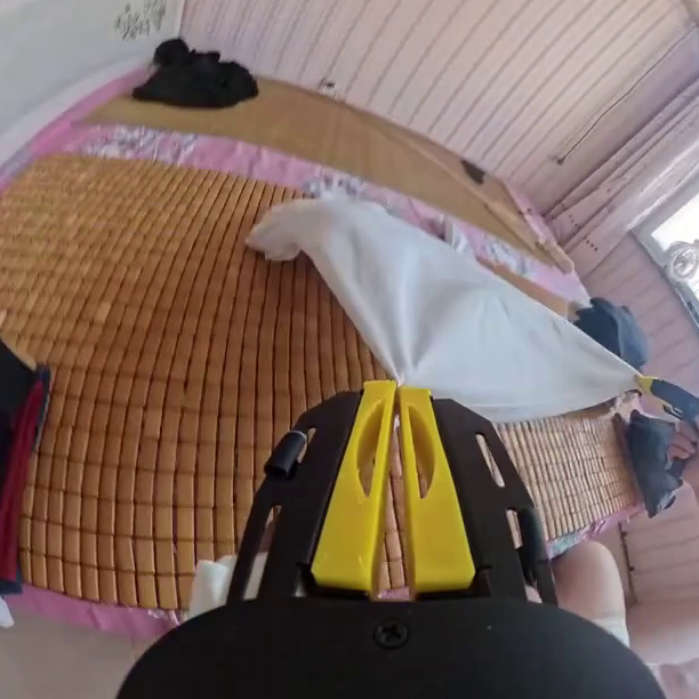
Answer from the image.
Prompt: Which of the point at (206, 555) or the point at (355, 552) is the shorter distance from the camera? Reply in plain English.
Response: Closer: the point at (355, 552)

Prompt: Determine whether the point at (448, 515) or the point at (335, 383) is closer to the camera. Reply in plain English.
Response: It's the point at (448, 515).

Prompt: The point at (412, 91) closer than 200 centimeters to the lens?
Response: yes

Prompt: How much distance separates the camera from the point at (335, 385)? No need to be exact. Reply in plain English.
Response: Estimated at 49 centimeters.

